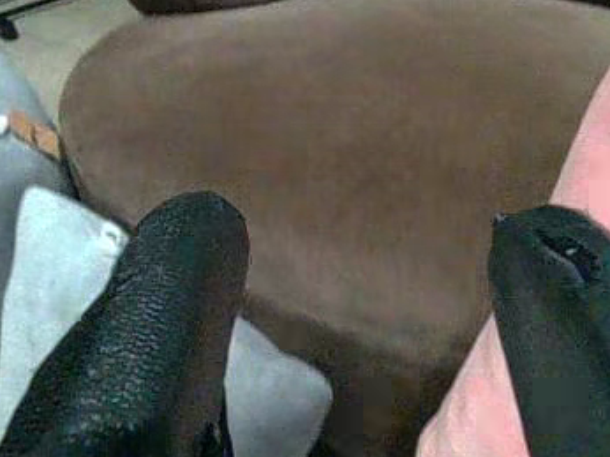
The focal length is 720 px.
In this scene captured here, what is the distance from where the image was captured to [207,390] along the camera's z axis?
3.00 inches

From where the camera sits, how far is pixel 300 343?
466mm

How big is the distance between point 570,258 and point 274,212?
1.297 ft

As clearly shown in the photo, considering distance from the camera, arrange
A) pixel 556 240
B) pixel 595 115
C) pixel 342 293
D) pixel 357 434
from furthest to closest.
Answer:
pixel 357 434
pixel 342 293
pixel 595 115
pixel 556 240

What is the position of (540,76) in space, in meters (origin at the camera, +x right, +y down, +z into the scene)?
(0.183, -0.118, 0.549)

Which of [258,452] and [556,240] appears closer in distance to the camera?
[556,240]

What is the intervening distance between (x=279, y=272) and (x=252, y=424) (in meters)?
0.107

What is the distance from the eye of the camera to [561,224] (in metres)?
0.089

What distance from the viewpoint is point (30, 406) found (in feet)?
0.212

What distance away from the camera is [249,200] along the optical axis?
0.484 metres

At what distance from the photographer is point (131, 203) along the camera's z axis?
0.535 metres

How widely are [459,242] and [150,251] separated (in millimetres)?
370

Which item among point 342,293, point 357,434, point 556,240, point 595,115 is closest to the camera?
point 556,240

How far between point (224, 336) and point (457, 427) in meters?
0.289

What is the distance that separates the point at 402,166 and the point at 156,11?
0.421m

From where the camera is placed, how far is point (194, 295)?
7.4 cm

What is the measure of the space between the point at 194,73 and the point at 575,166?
1.224 feet

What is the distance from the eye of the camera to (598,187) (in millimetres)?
276

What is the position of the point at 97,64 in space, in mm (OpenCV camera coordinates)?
(-197, -155, 674)

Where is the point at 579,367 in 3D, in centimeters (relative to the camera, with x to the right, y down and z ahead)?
(2.8, 1.4, 7.3)

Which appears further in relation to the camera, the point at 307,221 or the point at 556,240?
the point at 307,221

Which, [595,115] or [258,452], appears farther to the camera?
[258,452]

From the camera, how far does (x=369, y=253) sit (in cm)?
44.3
